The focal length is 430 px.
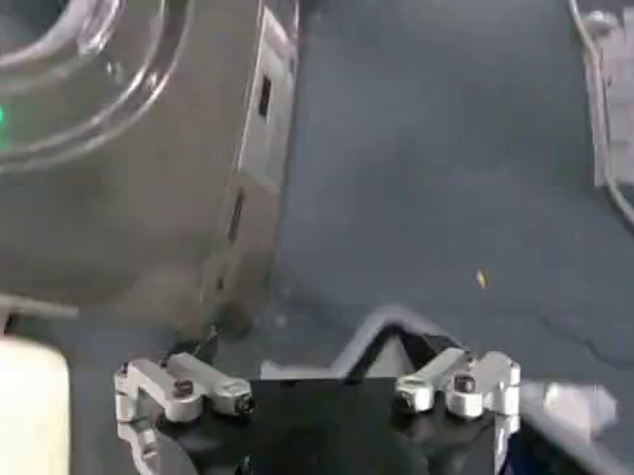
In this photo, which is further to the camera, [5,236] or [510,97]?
[510,97]

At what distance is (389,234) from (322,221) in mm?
104

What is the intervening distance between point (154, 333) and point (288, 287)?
0.269 meters

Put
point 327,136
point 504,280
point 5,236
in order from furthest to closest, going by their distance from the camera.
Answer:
point 327,136 > point 504,280 > point 5,236

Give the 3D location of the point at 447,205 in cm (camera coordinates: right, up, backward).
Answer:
(15.7, 3.8, -52.6)

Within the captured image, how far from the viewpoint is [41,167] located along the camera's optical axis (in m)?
0.340

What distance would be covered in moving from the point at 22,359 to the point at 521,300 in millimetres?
752

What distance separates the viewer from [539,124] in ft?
1.651

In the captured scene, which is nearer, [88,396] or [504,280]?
[504,280]

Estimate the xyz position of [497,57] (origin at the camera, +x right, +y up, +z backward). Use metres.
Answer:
(0.227, 0.227, -0.551)

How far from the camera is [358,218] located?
581 mm

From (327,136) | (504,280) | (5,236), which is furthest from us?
(327,136)

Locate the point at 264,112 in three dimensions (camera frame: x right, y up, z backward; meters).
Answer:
(-0.075, 0.174, -0.594)

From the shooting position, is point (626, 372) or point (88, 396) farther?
point (88, 396)

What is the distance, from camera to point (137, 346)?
0.710m

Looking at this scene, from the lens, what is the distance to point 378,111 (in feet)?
2.008

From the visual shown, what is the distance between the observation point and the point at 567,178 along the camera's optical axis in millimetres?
470

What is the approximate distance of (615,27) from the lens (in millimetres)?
495

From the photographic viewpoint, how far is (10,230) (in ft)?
1.093

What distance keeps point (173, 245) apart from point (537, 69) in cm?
47.8

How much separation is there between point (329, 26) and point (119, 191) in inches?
18.53

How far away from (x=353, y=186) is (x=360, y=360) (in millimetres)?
332

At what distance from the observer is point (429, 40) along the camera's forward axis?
60.6cm
